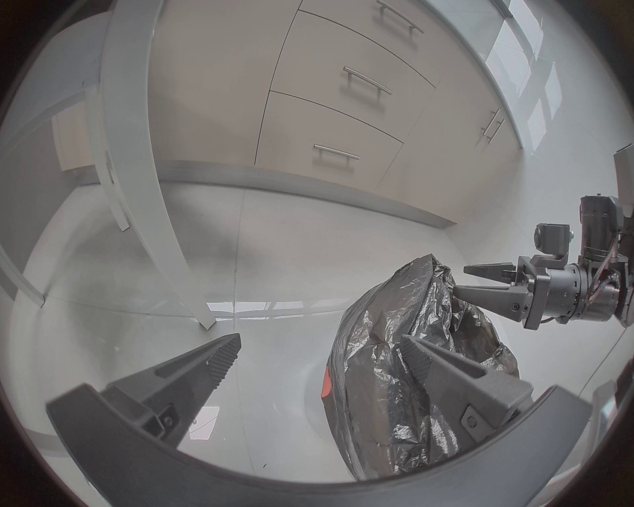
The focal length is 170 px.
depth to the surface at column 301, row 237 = 0.51m.
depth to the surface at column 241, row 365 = 0.26m.
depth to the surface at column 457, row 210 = 0.83m.
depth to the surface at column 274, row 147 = 0.44m.
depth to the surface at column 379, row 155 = 0.52m.
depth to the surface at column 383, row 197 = 0.74m.
